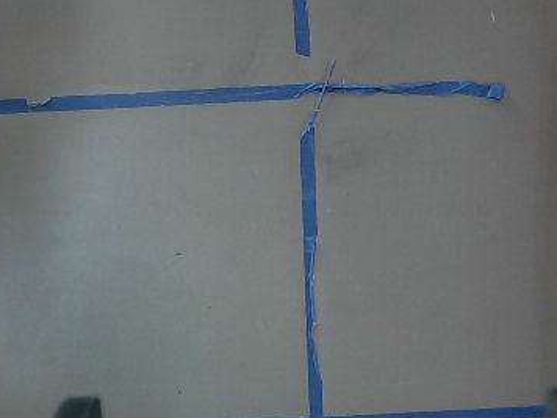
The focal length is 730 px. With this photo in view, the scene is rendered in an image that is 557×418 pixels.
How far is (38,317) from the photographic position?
512 millimetres

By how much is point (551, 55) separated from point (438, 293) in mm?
180

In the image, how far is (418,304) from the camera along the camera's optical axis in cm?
51.7

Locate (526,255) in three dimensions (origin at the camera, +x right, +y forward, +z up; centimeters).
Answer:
(17.2, 51.3, -3.2)

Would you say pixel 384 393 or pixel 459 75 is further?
pixel 384 393

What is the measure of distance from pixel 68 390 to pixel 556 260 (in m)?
0.354

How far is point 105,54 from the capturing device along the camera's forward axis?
0.481m

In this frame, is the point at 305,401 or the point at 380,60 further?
the point at 305,401

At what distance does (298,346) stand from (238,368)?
45 mm

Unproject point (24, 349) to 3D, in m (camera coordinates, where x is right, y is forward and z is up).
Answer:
(-0.178, 0.516, -0.098)

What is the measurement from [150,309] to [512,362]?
0.257 metres

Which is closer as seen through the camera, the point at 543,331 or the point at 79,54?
the point at 79,54

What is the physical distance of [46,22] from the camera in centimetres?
47.6

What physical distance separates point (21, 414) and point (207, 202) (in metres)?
0.201

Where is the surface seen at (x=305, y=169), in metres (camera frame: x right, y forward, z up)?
(0.019, 0.498, 0.027)

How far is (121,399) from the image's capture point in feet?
1.718

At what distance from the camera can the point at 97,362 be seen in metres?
0.518

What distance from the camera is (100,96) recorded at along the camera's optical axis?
0.486 m

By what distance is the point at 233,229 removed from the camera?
1.654 ft

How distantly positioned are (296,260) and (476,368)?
149 millimetres

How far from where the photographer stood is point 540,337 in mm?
523
